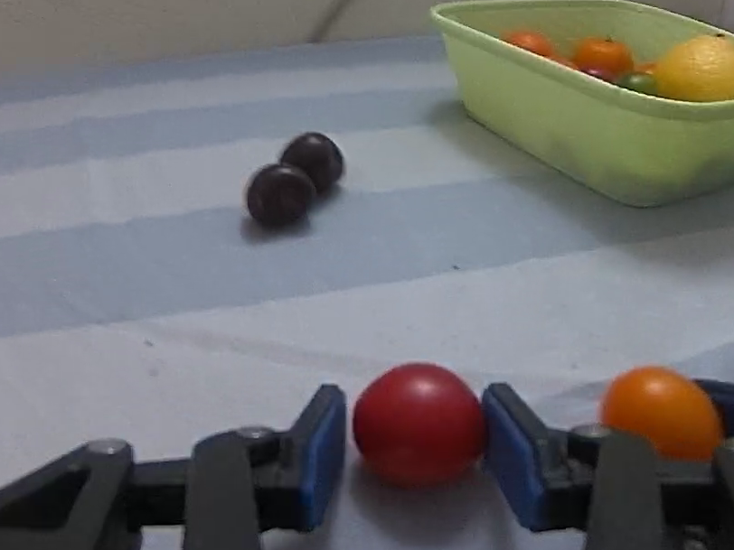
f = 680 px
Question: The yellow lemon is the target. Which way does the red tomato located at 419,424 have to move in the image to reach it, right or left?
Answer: right

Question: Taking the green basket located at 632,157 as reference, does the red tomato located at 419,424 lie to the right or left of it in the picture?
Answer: left

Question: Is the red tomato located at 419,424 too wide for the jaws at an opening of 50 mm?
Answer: no

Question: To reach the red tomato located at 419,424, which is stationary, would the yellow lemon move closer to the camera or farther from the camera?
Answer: closer

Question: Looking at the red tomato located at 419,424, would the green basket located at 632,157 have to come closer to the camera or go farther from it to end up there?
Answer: closer

